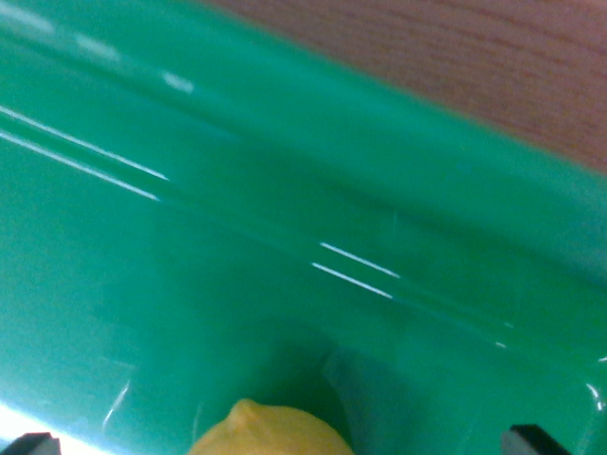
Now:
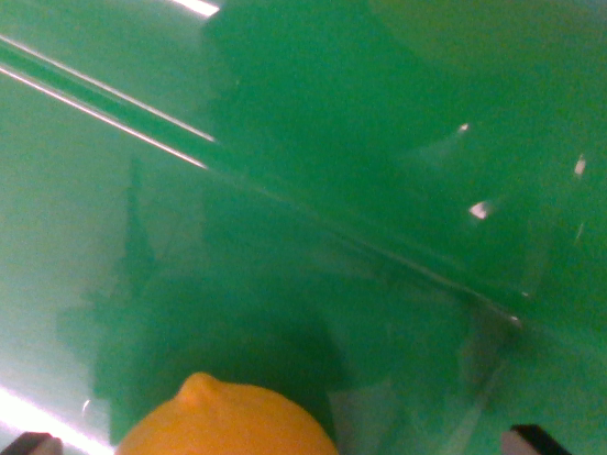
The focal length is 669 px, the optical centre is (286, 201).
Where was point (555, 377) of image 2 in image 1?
[530, 387]
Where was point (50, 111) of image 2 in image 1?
[114, 195]
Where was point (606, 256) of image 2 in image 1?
[565, 287]
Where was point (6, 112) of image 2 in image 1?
[79, 197]
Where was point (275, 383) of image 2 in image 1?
[304, 403]
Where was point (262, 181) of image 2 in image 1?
[285, 241]
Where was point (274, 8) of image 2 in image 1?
[288, 103]
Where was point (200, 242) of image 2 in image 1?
[238, 292]
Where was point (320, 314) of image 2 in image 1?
[337, 346]
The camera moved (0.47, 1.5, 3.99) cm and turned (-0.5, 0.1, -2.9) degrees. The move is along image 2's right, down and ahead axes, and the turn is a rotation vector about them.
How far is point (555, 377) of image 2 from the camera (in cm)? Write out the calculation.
Match in image 1: (530, 387)
Lens distortion: small
Without the rotation = (530, 387) rotated by (0.5, -0.1, 2.9) degrees = (519, 393)
Parallax in x = 519 - 555 = -36 px
Pixels from centre = 519 - 286 = 233 px
Depth = (focal length * move right - pixels from centre * move ahead) / parallax = (669 * 0.47 - 233 * 3.99) / (-36) = (314.43 - 929.67) / (-36) = -615.24 / (-36) = 17.1 cm
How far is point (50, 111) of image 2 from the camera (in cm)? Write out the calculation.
Match in image 1: (114, 195)
Lens distortion: small
Without the rotation = (114, 195) rotated by (0.5, -0.1, 2.9) degrees = (113, 180)
Parallax in y = 180 - 111 = 69 px
Pixels from centre = 180 - 201 = -21 px
Depth = (focal length * move down - pixels from centre * move ahead) / parallax = (669 * 1.5 - (-21) * 3.99) / 69 = (1003.5 - (-83.79)) / 69 = 1087.29 / 69 = 15.8 cm
